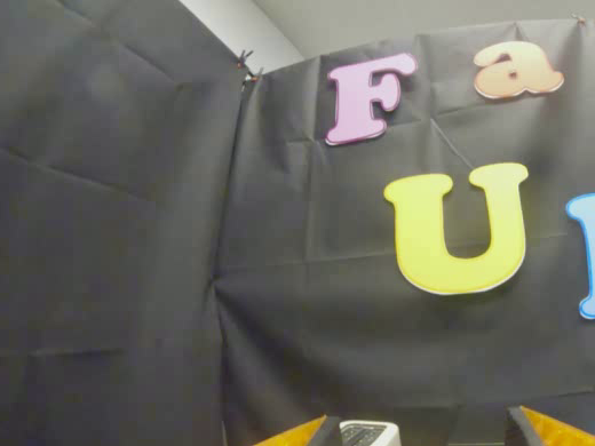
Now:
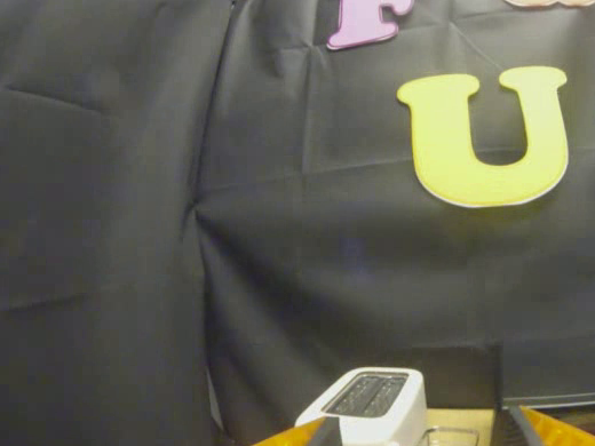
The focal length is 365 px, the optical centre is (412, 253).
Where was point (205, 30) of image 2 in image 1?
[219, 115]
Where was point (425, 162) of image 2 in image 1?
[405, 256]
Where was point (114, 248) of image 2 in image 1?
[148, 315]
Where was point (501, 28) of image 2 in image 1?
[474, 123]
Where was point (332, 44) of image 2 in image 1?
[330, 139]
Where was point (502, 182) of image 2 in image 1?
[469, 272]
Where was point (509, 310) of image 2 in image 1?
[476, 377]
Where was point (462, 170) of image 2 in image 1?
[436, 263]
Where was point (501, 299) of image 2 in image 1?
[469, 367]
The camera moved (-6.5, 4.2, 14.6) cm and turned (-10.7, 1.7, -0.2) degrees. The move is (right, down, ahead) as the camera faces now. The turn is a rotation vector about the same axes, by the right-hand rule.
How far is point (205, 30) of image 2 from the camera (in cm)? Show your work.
Same point in image 1: (219, 115)
Lens distortion: too large to triangulate
Depth by eye ≈ 73.9 cm
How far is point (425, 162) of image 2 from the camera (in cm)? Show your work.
Same point in image 1: (405, 256)
Lens distortion: too large to triangulate
Depth by eye ≈ 69.3 cm
